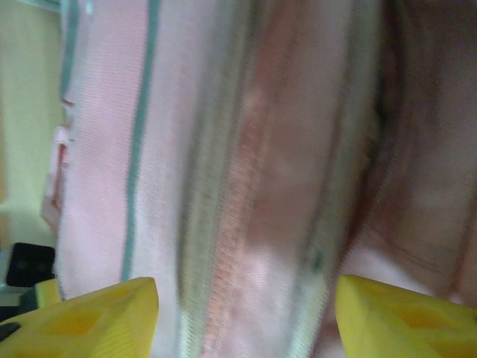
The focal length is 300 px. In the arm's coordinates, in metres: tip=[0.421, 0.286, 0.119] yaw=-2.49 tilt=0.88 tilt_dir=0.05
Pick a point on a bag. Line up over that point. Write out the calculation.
Bag: pixel (261, 149)
Where the gripper would land: (279, 277)
Error right in the image ≈ -0.003 m
Error up in the image ≈ 0.045 m
Image right, in the arm's axes = (cos(yaw), sin(yaw)) = (cos(-2.49), sin(-2.49)) = (-0.795, -0.606)
Image up, in the arm's axes = (-sin(yaw), cos(yaw)) = (0.606, -0.795)
Move = error right × image right + error up × image up = -0.003 × (-0.795, -0.606) + 0.045 × (0.606, -0.795) = (0.030, -0.034) m
Goal = tip + move = (0.421, 0.286) + (0.030, -0.034) = (0.451, 0.252) m
Distance to move = √(0.030² + (-0.034)²) = 0.045 m
Lined up before the move (within 0.02 m)? 0.045 ≥ 0.02, so no
